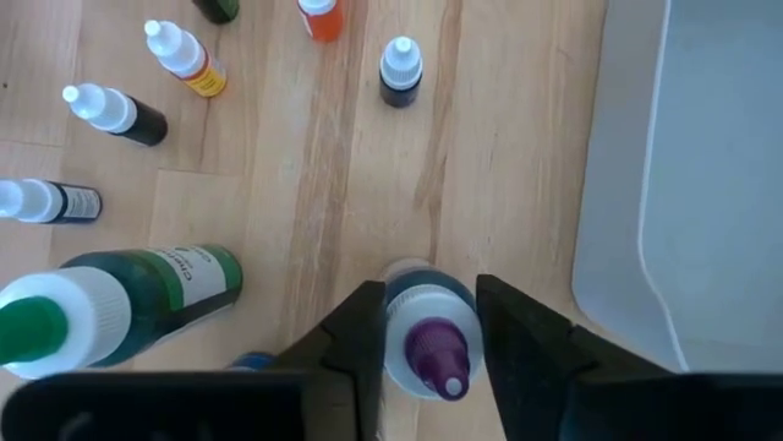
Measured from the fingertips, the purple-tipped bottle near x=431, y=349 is 1 in away.
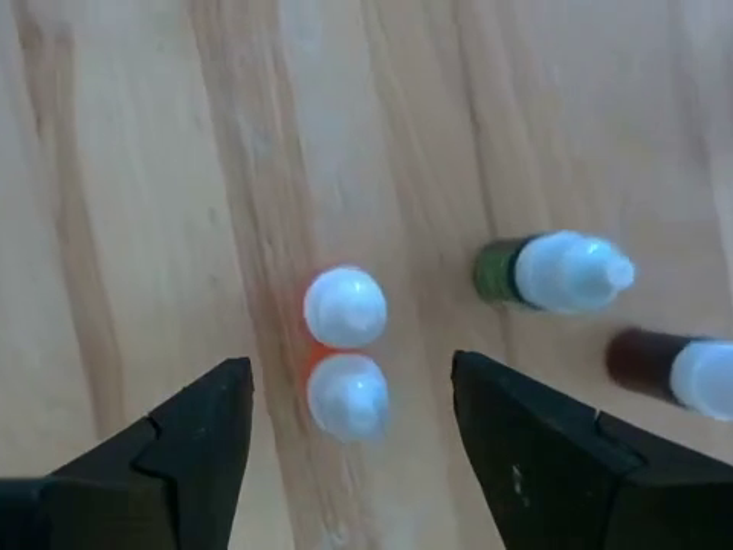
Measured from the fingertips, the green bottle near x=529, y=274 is 2 in away.
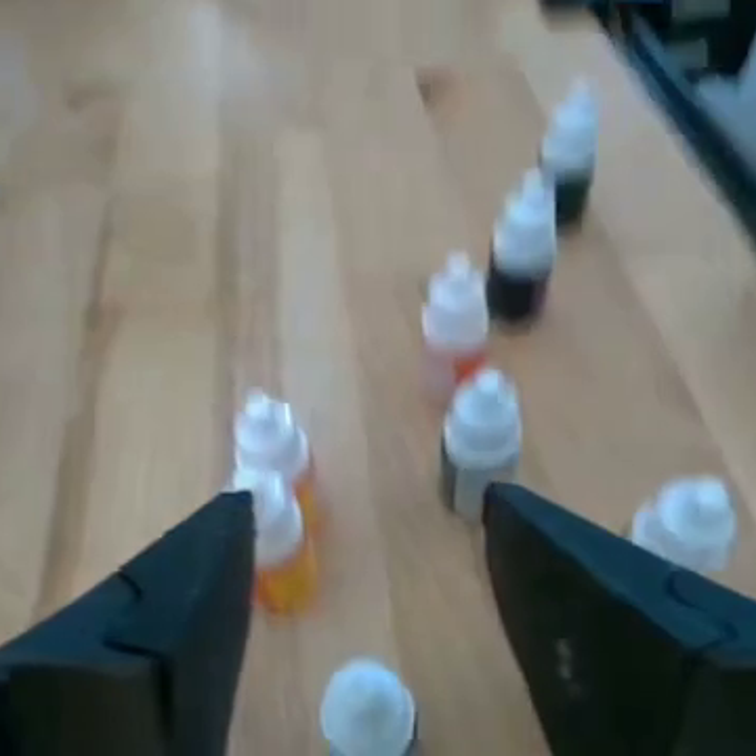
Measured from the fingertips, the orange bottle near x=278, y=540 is 2 in away.
